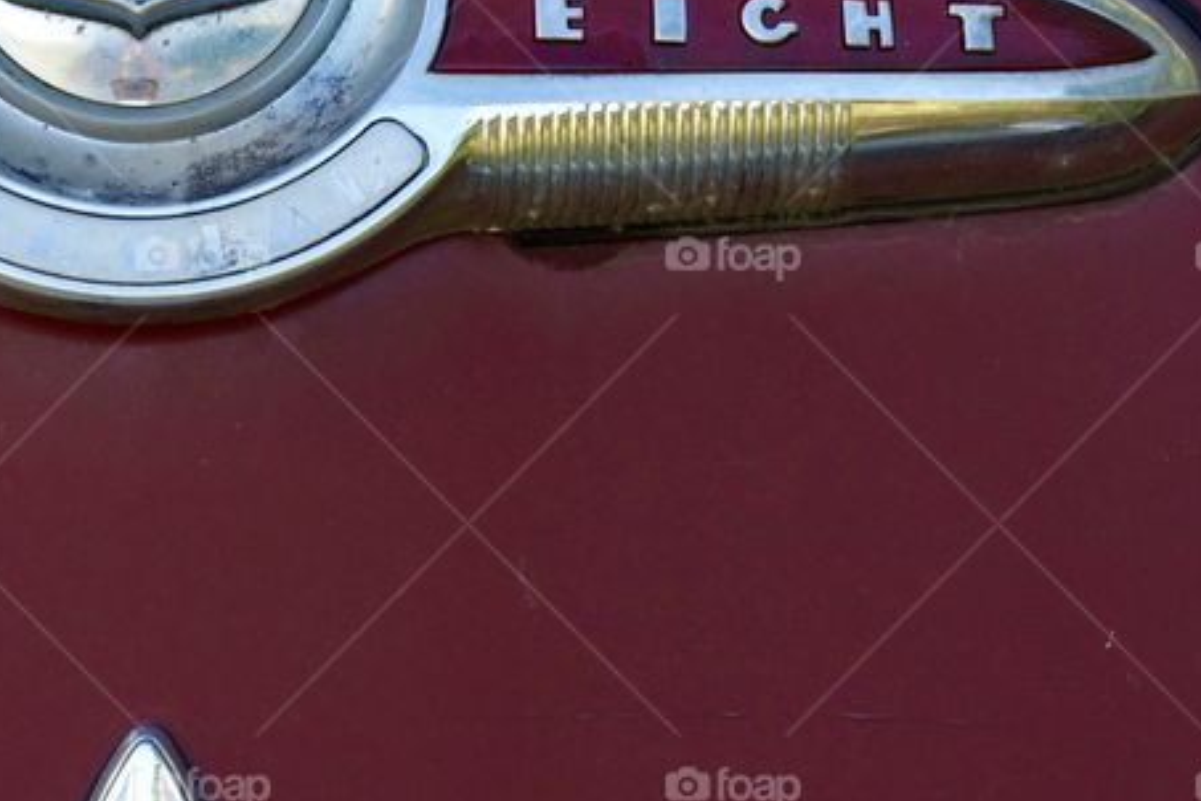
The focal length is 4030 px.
> In this picture, how far from the camera is the buick emblem at (139, 49)? Answer in a sentence.
The depth is 78.9 centimeters.
> Tell me the distance between the camera and the ribbed chrome panel at (658, 163). Answer in a sentence.
It's roughly 79.9 centimeters from the lens.
> From the camera, how far is pixel (1165, 619)? Tell me briefly.
Roughly 79.6 centimeters from the viewpoint.
> If you measured straight from the buick emblem at (139, 49) to the ribbed chrome panel at (658, 163) with a ruler, what would you get? Answer in a sentence.
It's about 10.6 centimeters.
> How far is pixel (868, 125) from me, looking through this camera? Tell me briefly.
Looks like 80.3 centimeters.
> Say the depth of pixel (1197, 409). Tell me briefly.
Around 80.2 centimeters.
